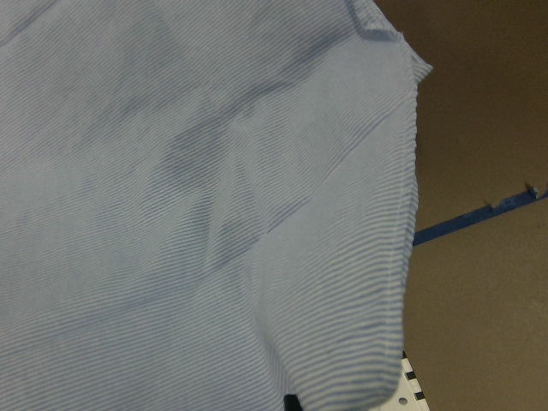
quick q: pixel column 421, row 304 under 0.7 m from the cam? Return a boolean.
true
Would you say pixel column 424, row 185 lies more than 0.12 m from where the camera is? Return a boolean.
true
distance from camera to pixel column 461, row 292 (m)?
0.308 m, roughly.
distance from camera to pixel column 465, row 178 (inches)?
It's about 11.6 in away.
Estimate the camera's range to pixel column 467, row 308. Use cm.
About 30.9 cm.
